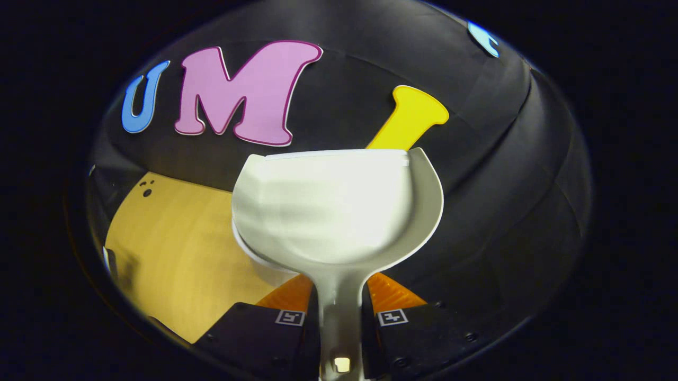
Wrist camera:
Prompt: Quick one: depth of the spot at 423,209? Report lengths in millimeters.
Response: The spot at 423,209 sits about 151 millimeters away.

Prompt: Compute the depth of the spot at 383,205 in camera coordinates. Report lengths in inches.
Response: 6.5 inches, roughly.

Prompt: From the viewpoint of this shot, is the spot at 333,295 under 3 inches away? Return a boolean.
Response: false

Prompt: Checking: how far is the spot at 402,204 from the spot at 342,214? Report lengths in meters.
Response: ~0.062 meters

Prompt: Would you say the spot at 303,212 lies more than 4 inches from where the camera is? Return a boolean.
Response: true

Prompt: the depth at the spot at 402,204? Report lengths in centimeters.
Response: The depth is 16.5 centimeters.

